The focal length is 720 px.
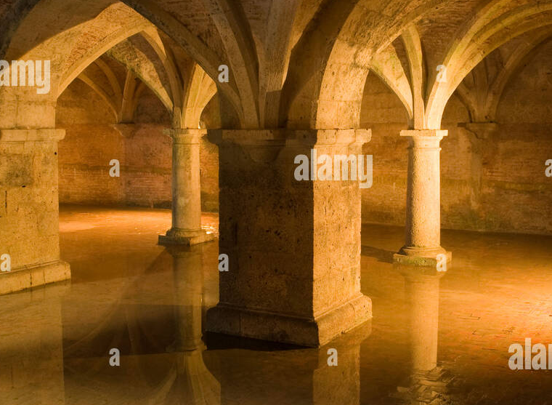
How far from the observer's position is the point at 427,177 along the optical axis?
1164 centimetres

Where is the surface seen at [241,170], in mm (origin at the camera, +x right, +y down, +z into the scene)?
(-364, -342, 7816)

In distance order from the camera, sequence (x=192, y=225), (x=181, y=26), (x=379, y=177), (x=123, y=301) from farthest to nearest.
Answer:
1. (x=379, y=177)
2. (x=192, y=225)
3. (x=123, y=301)
4. (x=181, y=26)

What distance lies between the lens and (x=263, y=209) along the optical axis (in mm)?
7714

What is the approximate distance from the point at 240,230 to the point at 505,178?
31.6ft

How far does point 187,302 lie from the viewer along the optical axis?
9.33 metres

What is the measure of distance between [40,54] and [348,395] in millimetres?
6556

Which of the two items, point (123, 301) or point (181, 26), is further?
point (123, 301)

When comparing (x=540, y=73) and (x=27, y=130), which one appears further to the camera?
(x=540, y=73)

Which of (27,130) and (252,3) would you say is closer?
(252,3)

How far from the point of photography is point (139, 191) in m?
21.0

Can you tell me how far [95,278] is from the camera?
10.9 m

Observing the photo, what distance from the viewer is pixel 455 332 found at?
25.4 feet

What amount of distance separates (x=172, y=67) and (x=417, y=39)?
4526mm

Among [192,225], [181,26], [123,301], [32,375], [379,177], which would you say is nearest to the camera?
[32,375]

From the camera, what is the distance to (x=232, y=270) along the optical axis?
25.9 feet

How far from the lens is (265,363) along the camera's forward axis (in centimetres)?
686

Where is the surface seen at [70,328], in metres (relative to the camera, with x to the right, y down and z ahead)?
(-2.25, 1.38, 8.18)

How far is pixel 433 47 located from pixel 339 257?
15.5 ft

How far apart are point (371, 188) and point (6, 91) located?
945cm

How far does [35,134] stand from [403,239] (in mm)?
7525

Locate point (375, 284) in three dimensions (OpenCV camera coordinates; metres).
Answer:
(1.44, 1.18, 10.38)

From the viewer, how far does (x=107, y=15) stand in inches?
389
